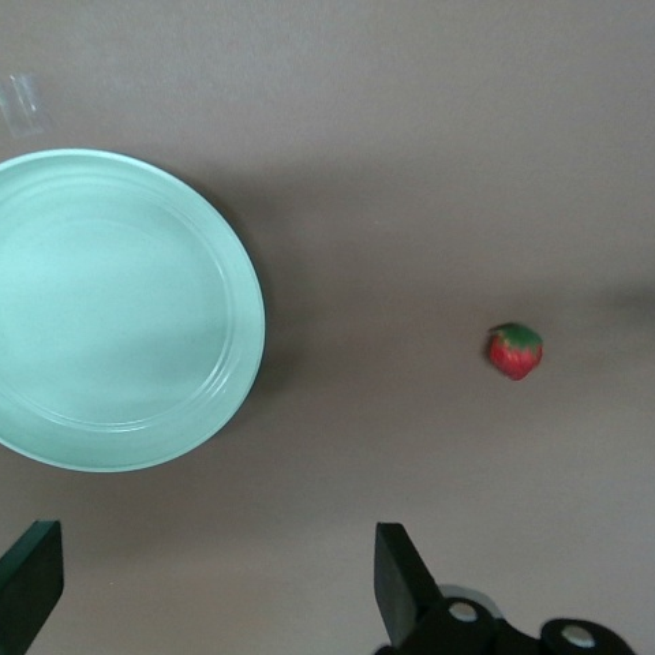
**Is the left half of the image free of the red strawberry at (515, 344)?**
yes

**To centre the red strawberry at (515, 344) by extending the frame, which side should I extend, left or right?**
right

